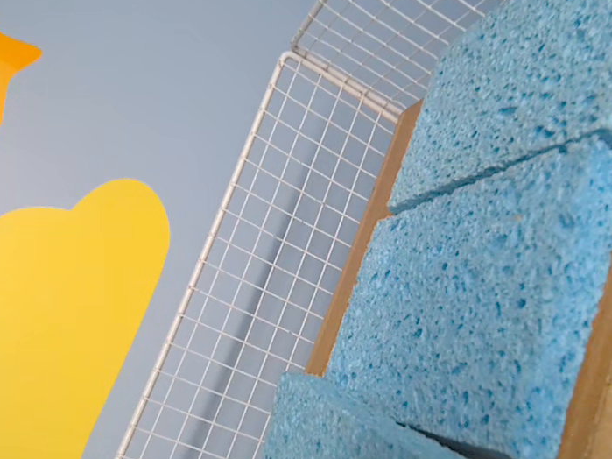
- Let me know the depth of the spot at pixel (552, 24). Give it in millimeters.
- Around 184 mm.
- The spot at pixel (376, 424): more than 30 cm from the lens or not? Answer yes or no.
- no
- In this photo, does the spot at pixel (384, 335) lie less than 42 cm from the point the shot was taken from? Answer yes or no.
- yes
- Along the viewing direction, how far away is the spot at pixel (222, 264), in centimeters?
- Roughly 42.8 cm from the viewpoint.
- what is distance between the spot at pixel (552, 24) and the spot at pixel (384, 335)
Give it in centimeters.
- About 10.6 cm, straight-line.
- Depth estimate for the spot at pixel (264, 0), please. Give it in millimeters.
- The camera is 479 mm from the spot at pixel (264, 0).
